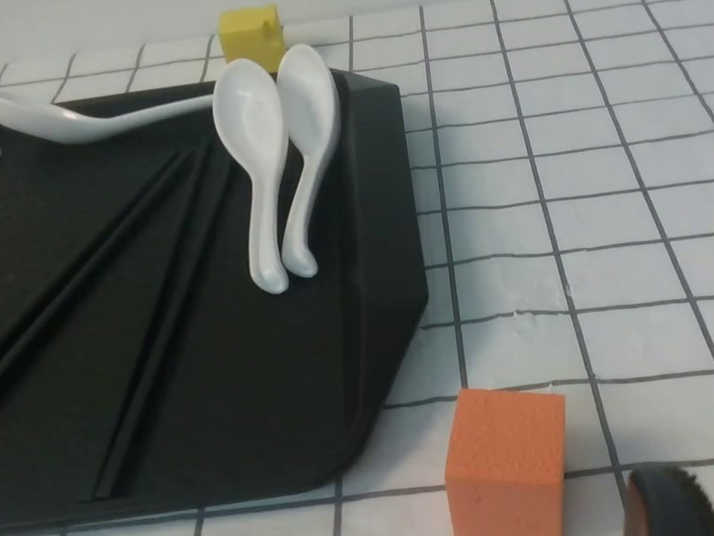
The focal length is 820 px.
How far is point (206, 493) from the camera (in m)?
0.262
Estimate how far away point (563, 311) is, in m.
0.312
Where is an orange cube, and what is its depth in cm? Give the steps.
Pixel: (507, 466)
Opposite edges: (445, 467), (564, 470)
Apparent span = sqrt((564 - 445)^2 + (470 - 467)^2) = 119 px
Real span: about 3.2 cm
Depth = focal length * real span / apparent span = 820 * 3.2 / 119 = 22.1 cm
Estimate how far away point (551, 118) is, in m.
0.407
